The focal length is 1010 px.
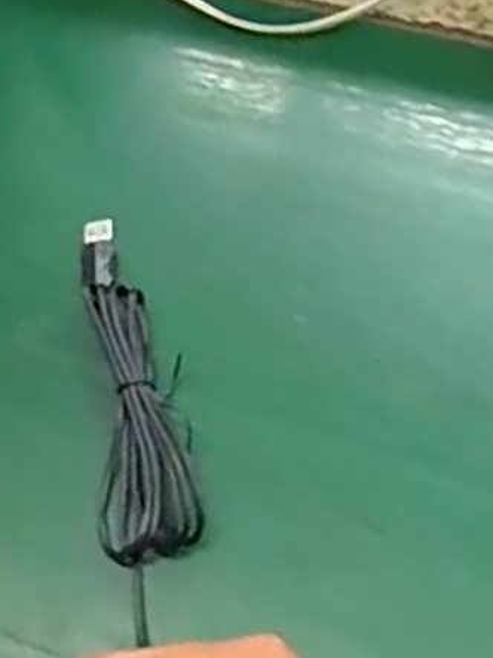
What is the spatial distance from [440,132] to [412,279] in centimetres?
7.8

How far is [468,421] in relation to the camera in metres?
0.399

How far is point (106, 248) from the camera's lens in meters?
0.444

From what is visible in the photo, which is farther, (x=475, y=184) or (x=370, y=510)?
(x=475, y=184)

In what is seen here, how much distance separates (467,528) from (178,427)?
4.47 inches

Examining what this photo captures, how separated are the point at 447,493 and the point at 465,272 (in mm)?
97

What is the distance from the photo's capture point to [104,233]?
1.464ft

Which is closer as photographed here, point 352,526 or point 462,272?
point 352,526

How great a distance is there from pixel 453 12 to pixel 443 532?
26.9 cm

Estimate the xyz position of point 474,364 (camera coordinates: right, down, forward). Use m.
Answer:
(0.093, 0.015, 0.409)

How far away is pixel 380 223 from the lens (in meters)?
0.447

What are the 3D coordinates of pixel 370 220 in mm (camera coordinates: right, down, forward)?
(56, -48, 449)

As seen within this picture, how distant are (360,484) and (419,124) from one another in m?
0.175

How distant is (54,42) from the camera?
0.555 m

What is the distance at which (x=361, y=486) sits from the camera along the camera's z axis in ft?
1.306

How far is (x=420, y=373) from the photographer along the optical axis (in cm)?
41.5

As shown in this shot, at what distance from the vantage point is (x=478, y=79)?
483mm

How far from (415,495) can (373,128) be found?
0.579 ft

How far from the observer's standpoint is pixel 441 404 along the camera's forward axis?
406 mm

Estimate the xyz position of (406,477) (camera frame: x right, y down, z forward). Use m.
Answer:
(0.062, 0.057, 0.395)
